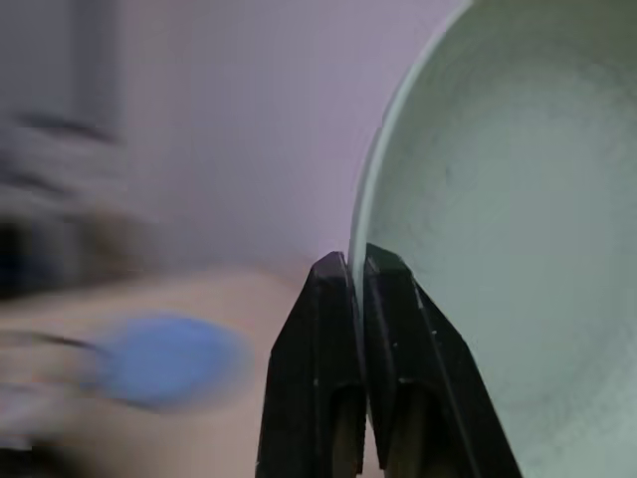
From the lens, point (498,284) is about 12.1cm away.
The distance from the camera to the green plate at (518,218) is 12.4cm.
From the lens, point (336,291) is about 7.0cm away.
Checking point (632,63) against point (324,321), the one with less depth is point (324,321).
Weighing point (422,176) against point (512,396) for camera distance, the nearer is point (422,176).
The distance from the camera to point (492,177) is 11.9cm.
